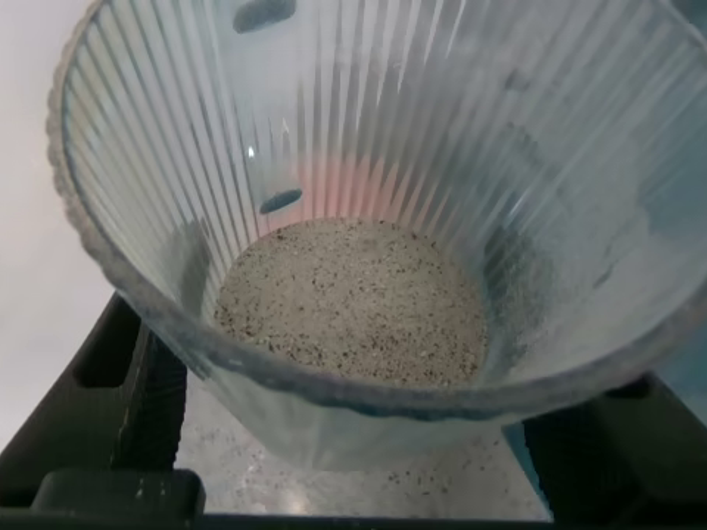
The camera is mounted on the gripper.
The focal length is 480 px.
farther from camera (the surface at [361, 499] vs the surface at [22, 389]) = surface at [22, 389]
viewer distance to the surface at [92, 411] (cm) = 7
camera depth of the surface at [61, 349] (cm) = 39
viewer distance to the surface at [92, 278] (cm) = 36
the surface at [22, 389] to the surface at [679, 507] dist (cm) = 47
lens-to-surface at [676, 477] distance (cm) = 7
